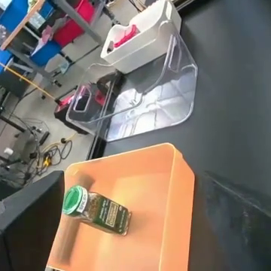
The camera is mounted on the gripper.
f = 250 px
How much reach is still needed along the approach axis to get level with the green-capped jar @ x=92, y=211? The green-capped jar @ x=92, y=211: 19.9 cm.
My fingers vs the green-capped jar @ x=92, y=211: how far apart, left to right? From here, 3.6 cm to the left.
